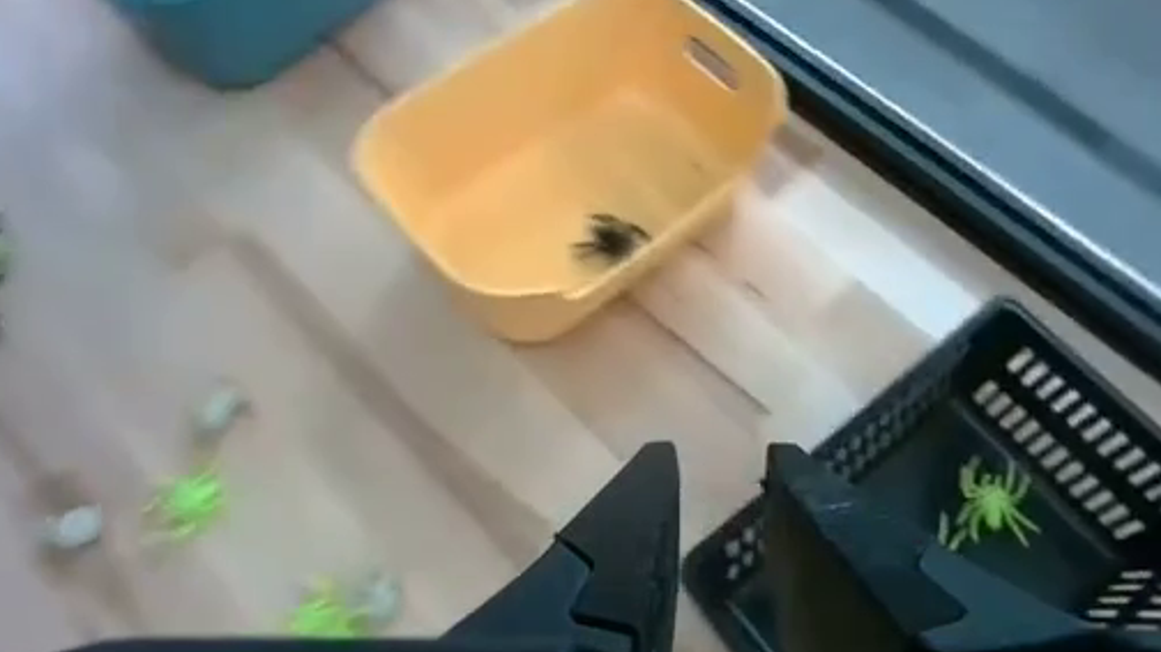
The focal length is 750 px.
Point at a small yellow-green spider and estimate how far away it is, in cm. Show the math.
Location: (190, 503)
Opposite edges: (160, 520), (224, 488)
Size in pixels = √((224 − 160)² + (520 − 488)²) = 72 px
Real size ≈ 2.5 cm
Depth = focal length × real size ÷ size in pixels = 750 × 2.5 ÷ 72 = 26.0 cm
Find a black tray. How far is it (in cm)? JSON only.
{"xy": [1146, 549], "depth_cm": 26.1}
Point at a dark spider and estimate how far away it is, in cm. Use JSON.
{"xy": [618, 236], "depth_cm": 32.5}
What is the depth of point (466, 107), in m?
0.306
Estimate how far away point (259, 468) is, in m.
0.282
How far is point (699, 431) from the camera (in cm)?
29.5
